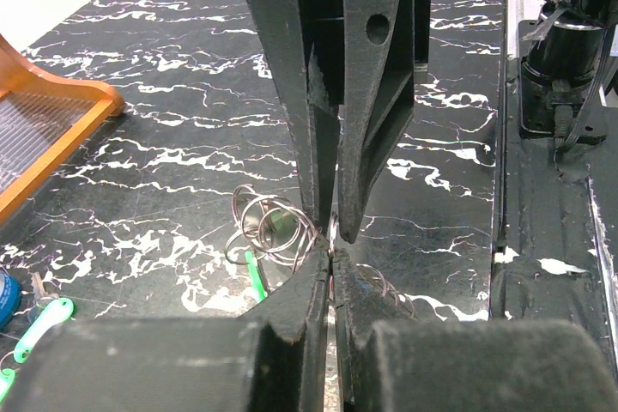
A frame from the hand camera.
**Question:** For the green tag @ (x=56, y=313), what's the left/right correction for the gripper, in inches? Reply in plain English.
**Answer:** The lateral shift required before the jaws line up with the green tag @ (x=56, y=313) is 8.2 inches left.

**Question:** how far ahead of the gripper tips is the green tag @ (x=56, y=313) along its axis
Answer in inches. Reply in plain English.
**Answer:** The approach depth from the fingertips to the green tag @ (x=56, y=313) is about 1.3 inches.

